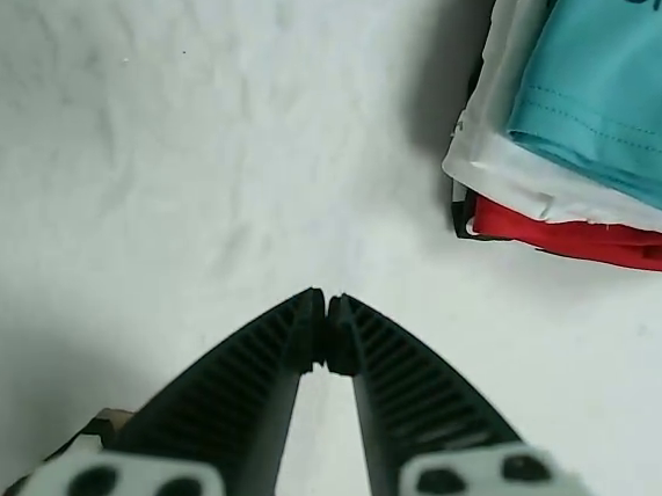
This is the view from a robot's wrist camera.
Q1. which is nearer, the red shirt near [591, 240] or the white shirt near [497, 157]
Answer in JSON.
A1. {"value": "white shirt"}

Q2. which is nearer, the spot at pixel [625, 345] or the spot at pixel [81, 190]
Answer in JSON.
A2. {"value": "spot at pixel [81, 190]"}

Q3. which is nearer, the spot at pixel [4, 217] or the spot at pixel [587, 352]
Answer in JSON.
A3. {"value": "spot at pixel [4, 217]"}

